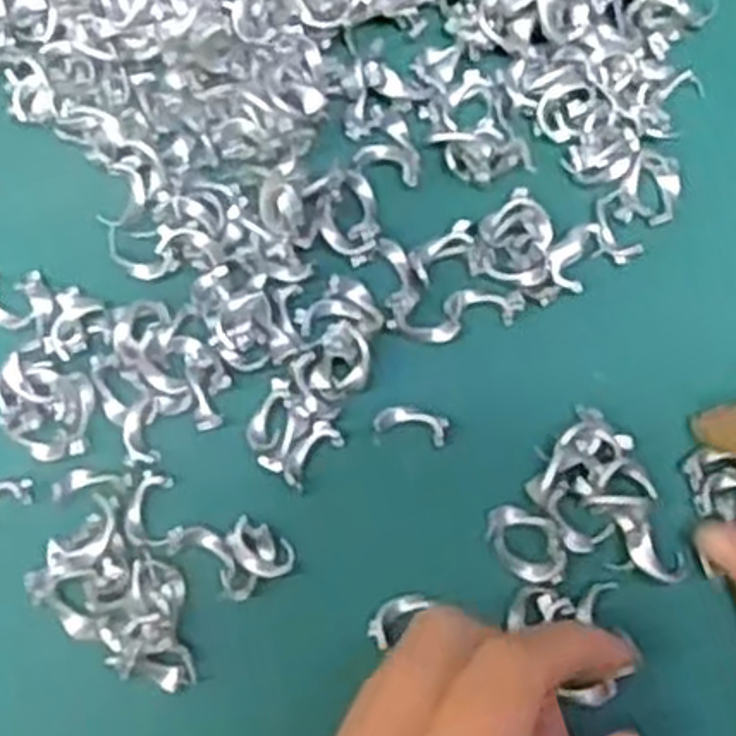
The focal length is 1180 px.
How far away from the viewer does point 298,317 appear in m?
0.309

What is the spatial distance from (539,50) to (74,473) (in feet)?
0.548

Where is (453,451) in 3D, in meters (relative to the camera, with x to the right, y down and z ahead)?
(0.022, 0.021, 0.306)

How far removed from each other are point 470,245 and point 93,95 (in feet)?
0.360

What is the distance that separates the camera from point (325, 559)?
0.302 m

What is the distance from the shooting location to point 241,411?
11.98 inches

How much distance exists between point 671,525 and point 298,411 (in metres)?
0.099

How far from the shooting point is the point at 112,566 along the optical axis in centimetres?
29.4

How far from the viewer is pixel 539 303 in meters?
0.311

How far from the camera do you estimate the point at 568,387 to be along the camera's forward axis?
30.9 centimetres

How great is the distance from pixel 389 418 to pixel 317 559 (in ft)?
0.131

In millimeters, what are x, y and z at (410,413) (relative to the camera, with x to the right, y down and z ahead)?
(11, 12, 305)

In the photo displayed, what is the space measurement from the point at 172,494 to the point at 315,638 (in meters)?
0.051

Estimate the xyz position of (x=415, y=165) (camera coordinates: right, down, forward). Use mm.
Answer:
(13, -54, 310)

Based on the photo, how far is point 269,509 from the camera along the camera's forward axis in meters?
0.302

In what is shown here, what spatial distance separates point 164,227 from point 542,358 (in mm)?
105

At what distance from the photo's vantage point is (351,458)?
30.4 centimetres

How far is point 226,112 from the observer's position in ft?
1.022
